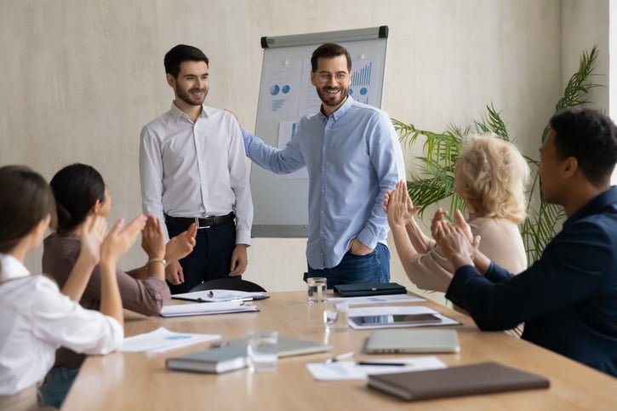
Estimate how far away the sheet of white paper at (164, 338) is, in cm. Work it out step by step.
Edge pixels: (119, 350), (220, 336)
Actual span ≈ 30.2 cm
Span in pixels = √((220 − 119)² + (350 − 336)²) = 102 px
Focal length ≈ 790 px
Depth = focal length × actual span ÷ span in pixels = 790 × 30.2 ÷ 102 = 233.9 cm
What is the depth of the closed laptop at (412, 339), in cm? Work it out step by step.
Edge pixels: (366, 341), (459, 341)
Actual span ≈ 24.9 cm
Span in pixels = 459 − 366 = 93 px
Depth = focal length × actual span ÷ span in pixels = 790 × 24.9 ÷ 93 = 211.5 cm
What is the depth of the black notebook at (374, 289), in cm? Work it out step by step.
Edge pixels: (333, 291), (405, 288)
Actual span ≈ 29.8 cm
Span in pixels = √((405 − 333)² + (291 − 288)²) = 72 px
Depth = focal length × actual span ÷ span in pixels = 790 × 29.8 ÷ 72 = 327.0 cm
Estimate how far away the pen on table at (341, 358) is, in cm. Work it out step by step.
Edge pixels: (325, 362), (354, 353)
Actual span ≈ 7.9 cm
Span in pixels = √((354 − 325)² + (362 − 353)²) = 30 px
Depth = focal length × actual span ÷ span in pixels = 790 × 7.9 ÷ 30 = 208.0 cm
